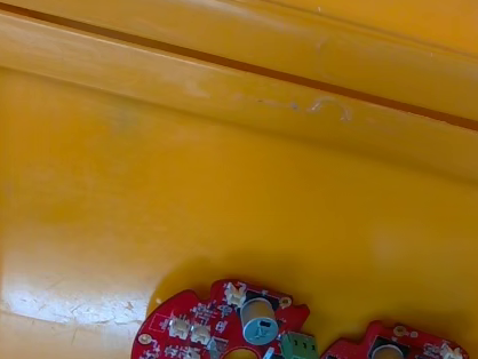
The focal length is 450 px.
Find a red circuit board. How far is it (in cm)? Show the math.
Pixel: (156, 354)
Opposite edges: (133, 346), (281, 355)
Apparent span = √((281 − 133)² + (355 − 346)²) = 148 px
Real span ≈ 7.4 cm
Depth = focal length × real span / apparent span = 450 × 7.4 / 148 = 22.5 cm
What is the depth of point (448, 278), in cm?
21.9
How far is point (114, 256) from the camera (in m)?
0.216
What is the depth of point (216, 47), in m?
0.123
